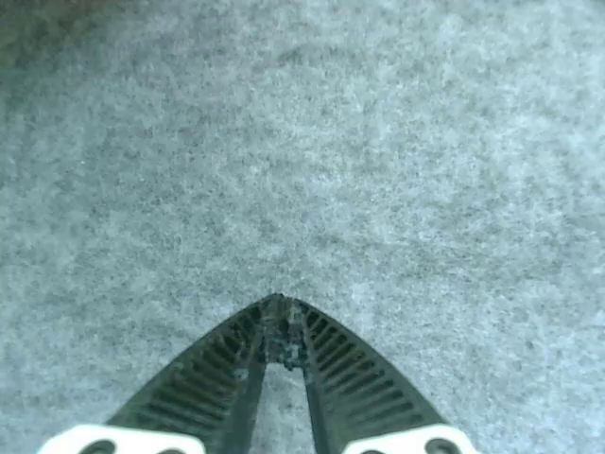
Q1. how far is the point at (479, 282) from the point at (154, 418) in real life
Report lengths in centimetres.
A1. around 10.1cm

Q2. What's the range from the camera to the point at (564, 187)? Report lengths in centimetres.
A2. around 13.9cm

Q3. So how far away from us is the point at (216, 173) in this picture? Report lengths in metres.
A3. around 0.146m

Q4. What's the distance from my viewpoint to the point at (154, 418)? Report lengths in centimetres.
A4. around 8.1cm

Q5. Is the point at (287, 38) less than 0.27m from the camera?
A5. yes

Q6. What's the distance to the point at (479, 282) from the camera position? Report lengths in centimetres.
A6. around 13.6cm

